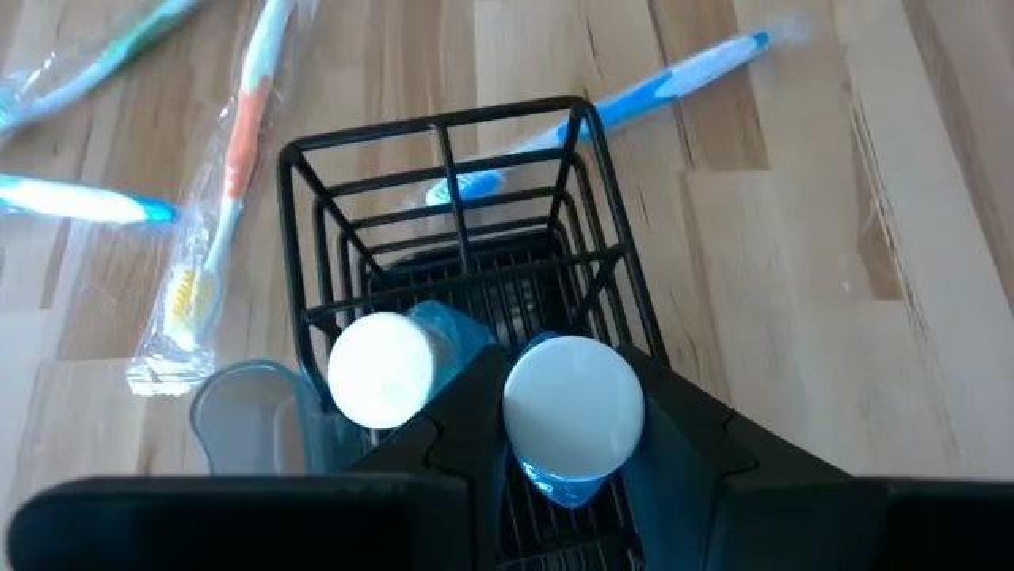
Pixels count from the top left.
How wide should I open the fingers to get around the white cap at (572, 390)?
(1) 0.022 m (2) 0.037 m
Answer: (1)
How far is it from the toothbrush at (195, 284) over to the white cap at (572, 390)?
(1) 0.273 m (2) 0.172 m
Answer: (2)
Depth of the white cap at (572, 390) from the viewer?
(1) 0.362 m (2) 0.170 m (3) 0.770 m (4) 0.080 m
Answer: (4)
